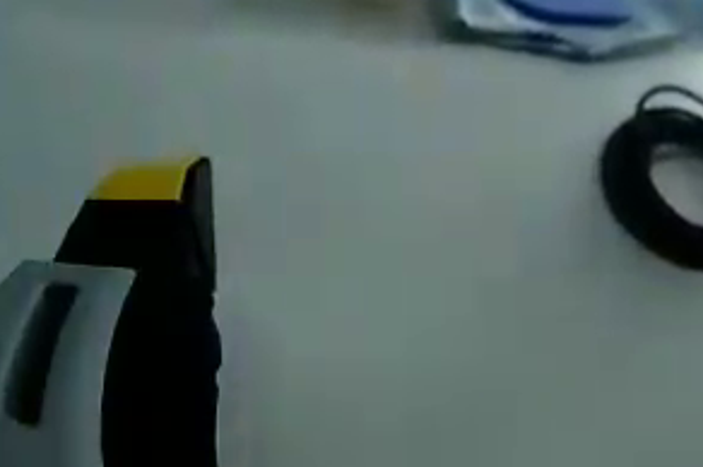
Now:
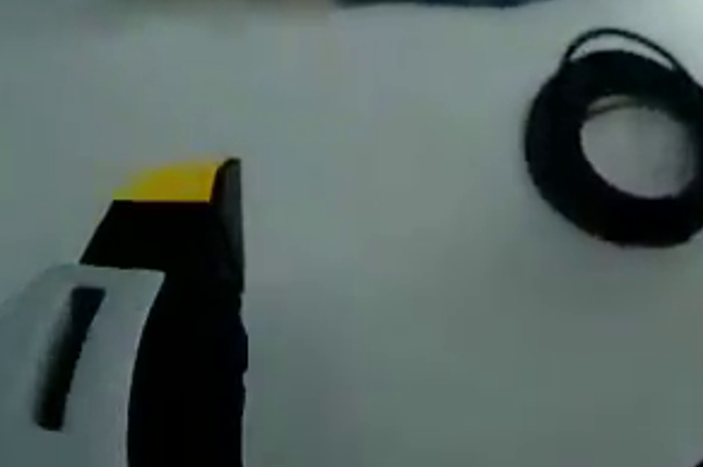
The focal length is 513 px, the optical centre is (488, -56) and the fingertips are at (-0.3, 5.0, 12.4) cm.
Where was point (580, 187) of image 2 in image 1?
[648, 213]
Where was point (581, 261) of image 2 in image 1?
[645, 274]
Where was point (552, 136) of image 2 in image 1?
[625, 168]
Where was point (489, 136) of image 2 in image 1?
[565, 169]
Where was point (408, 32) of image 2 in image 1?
[499, 72]
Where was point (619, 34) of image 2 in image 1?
[681, 93]
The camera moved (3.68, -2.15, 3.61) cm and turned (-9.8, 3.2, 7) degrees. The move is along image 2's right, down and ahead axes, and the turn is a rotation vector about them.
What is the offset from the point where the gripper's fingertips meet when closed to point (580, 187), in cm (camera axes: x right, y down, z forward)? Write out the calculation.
Match in image 1: (648, 213)
Lens distortion: too large to triangulate
Depth: about 19.2 cm
Right of the camera: about 3.8 cm
Down from the camera: about 10.0 cm
From the fingertips = (right, down, depth) - fingertips = (3.8, 10.0, 19.2) - (-0.3, 5.0, 12.4) = (4.1, 5.0, 6.8) cm
Would the fingertips close on that exact spot? no
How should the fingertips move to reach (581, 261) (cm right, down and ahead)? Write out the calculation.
Match in image 1: (645, 274)
Lens distortion: too large to triangulate
Depth: about 17.2 cm
Right of the camera: about 3.6 cm
Down from the camera: about 12.5 cm
From the fingertips = (right, down, depth) - fingertips = (3.6, 12.5, 17.2) - (-0.3, 5.0, 12.4) = (3.9, 7.5, 4.8) cm
Would the fingertips close on that exact spot? no
